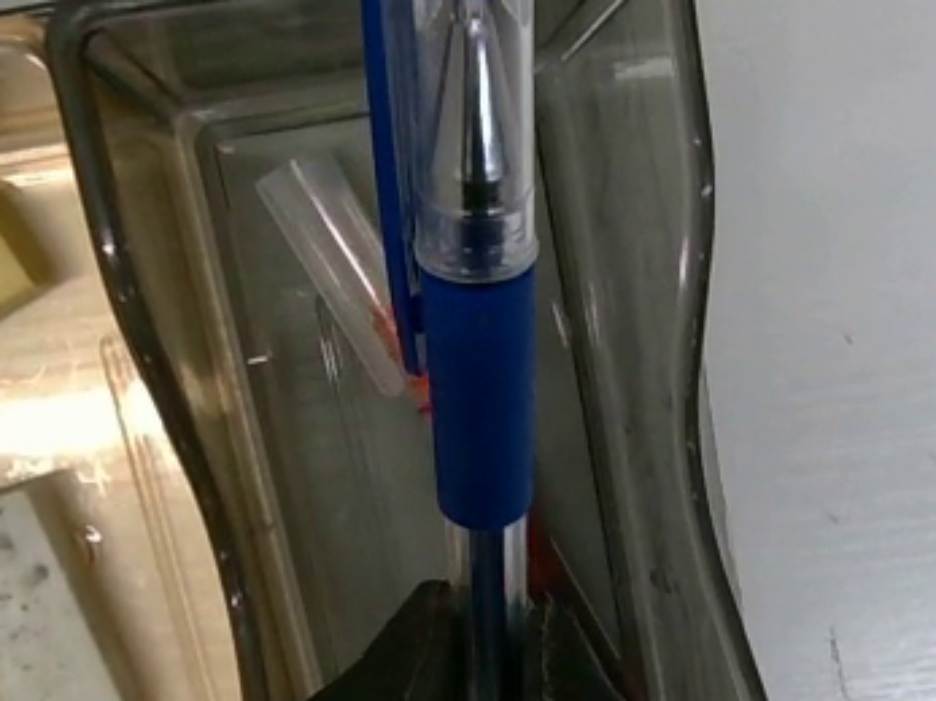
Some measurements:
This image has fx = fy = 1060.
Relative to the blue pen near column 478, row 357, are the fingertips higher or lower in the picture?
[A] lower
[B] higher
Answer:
A
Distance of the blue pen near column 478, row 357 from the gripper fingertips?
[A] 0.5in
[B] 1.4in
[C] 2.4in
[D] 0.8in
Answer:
C
